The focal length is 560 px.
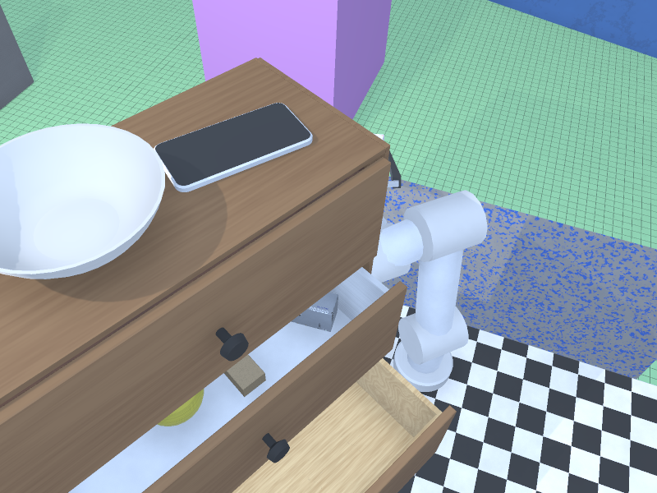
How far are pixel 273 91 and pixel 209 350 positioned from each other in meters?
0.29

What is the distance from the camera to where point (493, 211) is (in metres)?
1.21

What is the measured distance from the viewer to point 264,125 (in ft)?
1.88

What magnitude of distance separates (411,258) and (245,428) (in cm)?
40.3

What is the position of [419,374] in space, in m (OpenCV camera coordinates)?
(0.177, 0.249, 1.099)

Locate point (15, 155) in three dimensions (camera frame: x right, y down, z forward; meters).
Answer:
(-0.273, -0.079, 0.490)

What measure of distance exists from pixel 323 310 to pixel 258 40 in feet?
5.29

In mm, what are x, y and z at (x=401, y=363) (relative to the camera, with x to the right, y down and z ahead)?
(144, 231, 1112)

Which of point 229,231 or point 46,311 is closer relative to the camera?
point 46,311

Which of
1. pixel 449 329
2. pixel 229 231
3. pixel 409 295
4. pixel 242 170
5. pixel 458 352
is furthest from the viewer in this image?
pixel 409 295

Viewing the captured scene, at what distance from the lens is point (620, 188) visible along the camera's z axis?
2375mm

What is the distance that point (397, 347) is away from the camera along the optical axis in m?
1.14

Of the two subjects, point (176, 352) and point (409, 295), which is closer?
point (176, 352)

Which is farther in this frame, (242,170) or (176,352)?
(242,170)

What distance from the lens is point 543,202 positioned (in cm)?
231.0

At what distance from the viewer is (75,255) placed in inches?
18.42

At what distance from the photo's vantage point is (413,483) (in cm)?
100.3

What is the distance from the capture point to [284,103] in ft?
2.01

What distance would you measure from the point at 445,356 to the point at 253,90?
711 mm

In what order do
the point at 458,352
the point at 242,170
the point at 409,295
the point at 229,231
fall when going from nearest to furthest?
the point at 229,231, the point at 242,170, the point at 458,352, the point at 409,295

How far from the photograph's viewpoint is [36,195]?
500mm

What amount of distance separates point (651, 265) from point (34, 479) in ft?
3.80

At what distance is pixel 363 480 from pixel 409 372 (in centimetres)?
30.2
